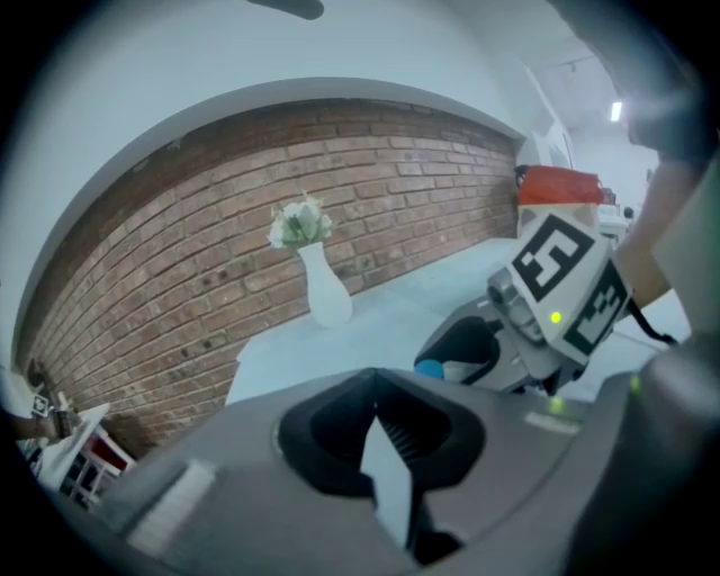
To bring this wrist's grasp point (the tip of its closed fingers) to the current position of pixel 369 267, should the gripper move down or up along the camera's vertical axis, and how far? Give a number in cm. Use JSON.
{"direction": "up", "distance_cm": 11.7}

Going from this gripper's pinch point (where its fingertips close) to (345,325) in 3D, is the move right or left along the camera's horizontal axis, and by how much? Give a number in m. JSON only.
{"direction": "left", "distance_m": 0.055}

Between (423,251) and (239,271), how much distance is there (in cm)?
64.6

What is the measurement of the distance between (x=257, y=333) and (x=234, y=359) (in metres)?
0.133

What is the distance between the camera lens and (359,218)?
530 mm

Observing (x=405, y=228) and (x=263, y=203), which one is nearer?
(x=263, y=203)

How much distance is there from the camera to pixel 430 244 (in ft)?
2.143

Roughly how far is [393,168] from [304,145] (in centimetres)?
31.1

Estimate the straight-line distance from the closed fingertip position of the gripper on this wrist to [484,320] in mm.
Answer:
112

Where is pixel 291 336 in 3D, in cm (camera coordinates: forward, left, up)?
(40.8, 19.0, -13.3)

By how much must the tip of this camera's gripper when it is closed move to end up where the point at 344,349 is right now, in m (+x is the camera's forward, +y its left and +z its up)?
(0.202, 0.047, -0.069)

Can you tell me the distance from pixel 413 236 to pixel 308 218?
0.423 meters

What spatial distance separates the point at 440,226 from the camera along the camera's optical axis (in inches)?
25.91

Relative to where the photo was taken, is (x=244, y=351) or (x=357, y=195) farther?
(x=357, y=195)

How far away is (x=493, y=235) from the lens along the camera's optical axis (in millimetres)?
817

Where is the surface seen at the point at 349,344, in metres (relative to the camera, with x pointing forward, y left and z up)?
(0.322, 0.032, -0.117)

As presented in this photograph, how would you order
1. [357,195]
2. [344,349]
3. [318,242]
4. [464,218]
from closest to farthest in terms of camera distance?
[344,349], [318,242], [357,195], [464,218]

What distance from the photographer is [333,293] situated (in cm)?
39.2

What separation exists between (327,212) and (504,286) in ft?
1.626

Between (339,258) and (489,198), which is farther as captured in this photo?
(489,198)

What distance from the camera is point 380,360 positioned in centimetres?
26.1

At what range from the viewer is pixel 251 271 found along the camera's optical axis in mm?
438

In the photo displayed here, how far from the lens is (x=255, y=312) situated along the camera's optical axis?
46.1 cm

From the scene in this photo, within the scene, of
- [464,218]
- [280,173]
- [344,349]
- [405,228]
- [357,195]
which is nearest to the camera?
[344,349]

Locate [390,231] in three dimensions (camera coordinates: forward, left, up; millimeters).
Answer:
(578, -90, 193)

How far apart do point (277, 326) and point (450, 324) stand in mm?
491

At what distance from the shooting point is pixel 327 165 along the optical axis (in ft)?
1.500
